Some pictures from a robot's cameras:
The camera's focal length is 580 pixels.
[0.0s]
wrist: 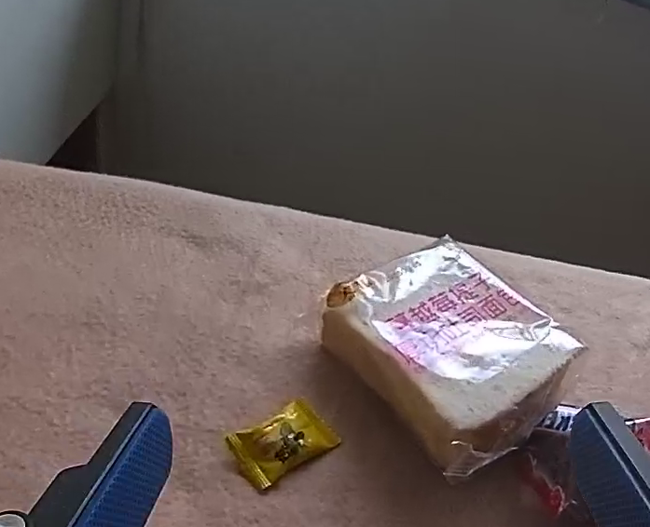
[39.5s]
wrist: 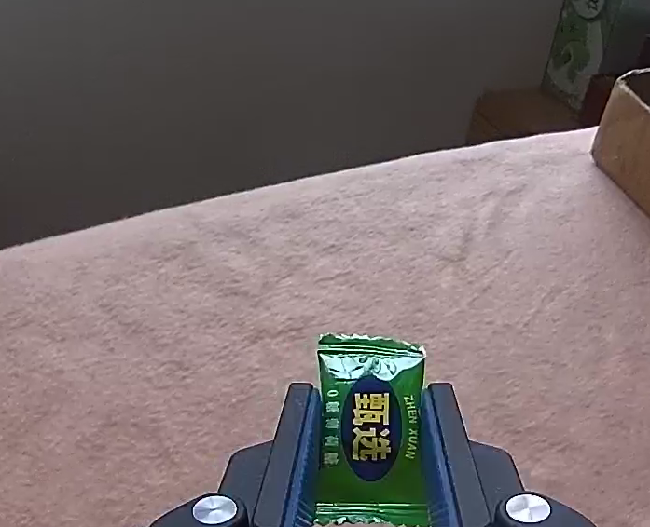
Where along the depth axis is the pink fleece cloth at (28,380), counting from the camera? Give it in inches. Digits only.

8.4

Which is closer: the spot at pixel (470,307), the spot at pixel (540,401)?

spot at pixel (540,401)

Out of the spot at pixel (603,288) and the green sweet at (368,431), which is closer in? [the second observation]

green sweet at (368,431)

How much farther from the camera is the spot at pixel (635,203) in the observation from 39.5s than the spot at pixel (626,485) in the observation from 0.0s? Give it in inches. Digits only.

9.3

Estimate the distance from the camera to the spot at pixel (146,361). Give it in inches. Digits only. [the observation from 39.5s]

8.9

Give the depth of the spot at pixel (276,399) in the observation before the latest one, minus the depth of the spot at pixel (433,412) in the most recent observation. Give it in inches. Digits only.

6.3

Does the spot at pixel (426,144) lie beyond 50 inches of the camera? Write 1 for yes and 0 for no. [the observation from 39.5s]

0

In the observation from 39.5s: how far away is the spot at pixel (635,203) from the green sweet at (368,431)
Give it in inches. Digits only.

11.0

